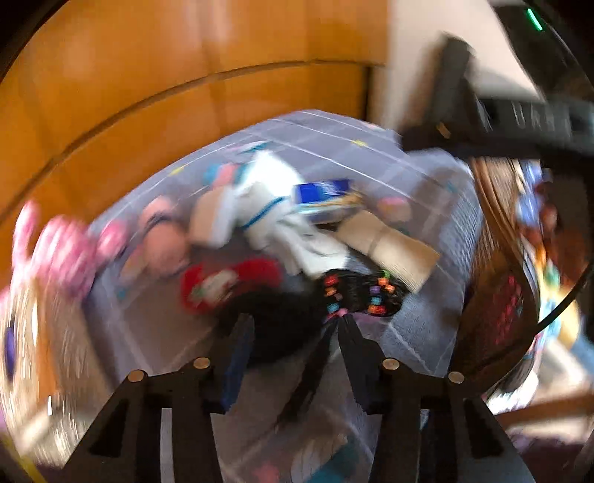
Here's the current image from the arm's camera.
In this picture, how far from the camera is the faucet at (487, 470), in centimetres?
I can't answer that: there isn't a faucet in the photo.
Give a pixel on the black beaded hairpiece, and its distance along the optical axis in centimetres.
(356, 294), 18.7 centimeters
I'm wondering how far point (320, 236) is from point (416, 127). (Unit: centimetres)
Roughly 15.5 centimeters.
Tell me the distance between the camera and point (320, 70). (Unit: centimetres)
It's roughly 60.5 centimeters from the lens.
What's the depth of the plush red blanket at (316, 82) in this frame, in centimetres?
I can't see the plush red blanket here.
